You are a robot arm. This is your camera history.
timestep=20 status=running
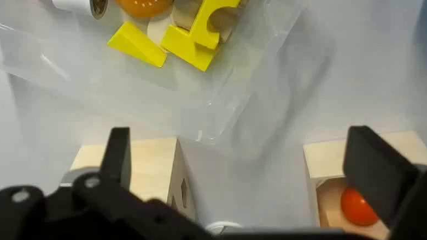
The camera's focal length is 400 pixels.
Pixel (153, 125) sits 52.6 cm from the camera.
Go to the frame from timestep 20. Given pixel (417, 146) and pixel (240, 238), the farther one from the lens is pixel (417, 146).
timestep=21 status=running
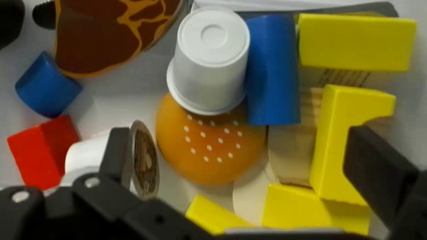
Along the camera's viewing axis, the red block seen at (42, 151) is 24.3 cm out.
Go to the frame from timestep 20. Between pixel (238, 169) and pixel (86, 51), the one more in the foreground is pixel (86, 51).
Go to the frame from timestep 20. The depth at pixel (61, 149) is 55.9 cm.
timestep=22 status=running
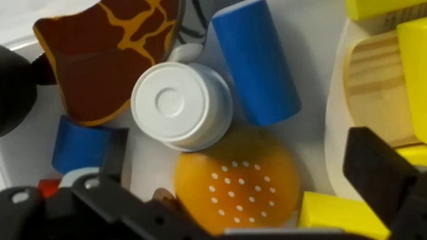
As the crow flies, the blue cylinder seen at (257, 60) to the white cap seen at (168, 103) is 5.0 cm.
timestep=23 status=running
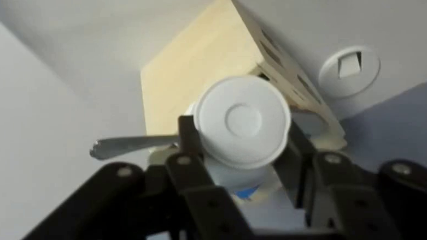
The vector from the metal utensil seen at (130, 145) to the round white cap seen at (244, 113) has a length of 21.1 cm.
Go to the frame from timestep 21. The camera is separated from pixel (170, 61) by 23.7 cm.
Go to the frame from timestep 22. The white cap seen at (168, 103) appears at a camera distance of 18.4 cm.
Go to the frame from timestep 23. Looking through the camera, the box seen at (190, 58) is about 41.3 cm away.
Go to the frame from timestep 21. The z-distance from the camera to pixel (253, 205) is 26.7 cm.
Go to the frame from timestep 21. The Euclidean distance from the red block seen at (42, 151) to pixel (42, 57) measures 6.1 cm.
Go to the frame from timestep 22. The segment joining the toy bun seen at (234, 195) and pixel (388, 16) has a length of 12.3 cm.
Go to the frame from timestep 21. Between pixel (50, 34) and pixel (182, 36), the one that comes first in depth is pixel (182, 36).
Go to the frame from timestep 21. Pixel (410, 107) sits 26.0 cm from the camera.
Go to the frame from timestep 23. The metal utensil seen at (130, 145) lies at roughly 34.9 cm from the camera.
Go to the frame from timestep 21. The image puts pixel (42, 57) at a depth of 24.8 cm.
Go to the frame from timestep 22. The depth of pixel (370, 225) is 20.9 cm.
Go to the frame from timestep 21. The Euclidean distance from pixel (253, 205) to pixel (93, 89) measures 13.0 cm.
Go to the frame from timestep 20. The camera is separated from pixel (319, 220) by 54.2 cm.
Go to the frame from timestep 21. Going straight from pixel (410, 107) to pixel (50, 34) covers 23.3 cm.
